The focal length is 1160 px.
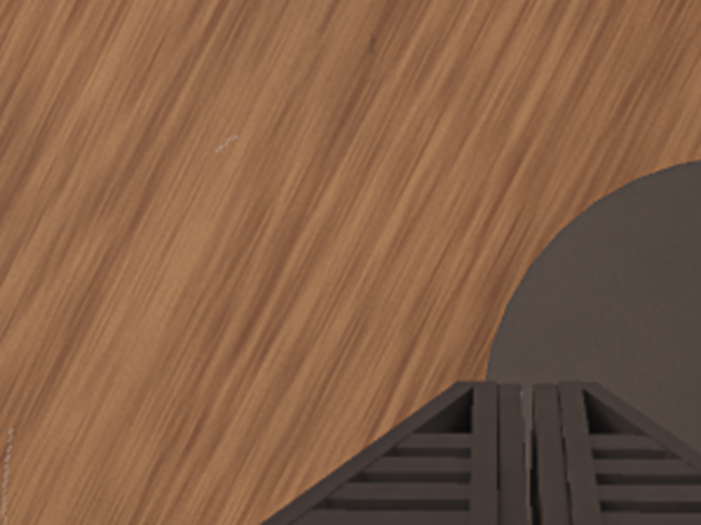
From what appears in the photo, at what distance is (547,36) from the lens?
209mm

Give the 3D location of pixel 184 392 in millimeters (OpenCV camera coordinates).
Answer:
(-31, 24, 228)

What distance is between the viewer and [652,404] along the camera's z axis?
0.671ft

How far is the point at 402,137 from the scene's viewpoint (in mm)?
216

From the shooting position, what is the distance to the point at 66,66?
23.0cm

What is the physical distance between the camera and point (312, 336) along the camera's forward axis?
22.2 centimetres

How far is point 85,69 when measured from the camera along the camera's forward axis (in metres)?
0.23

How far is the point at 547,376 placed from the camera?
0.21 metres

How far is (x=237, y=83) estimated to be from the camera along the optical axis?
0.730 feet

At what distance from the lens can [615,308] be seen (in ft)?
0.67
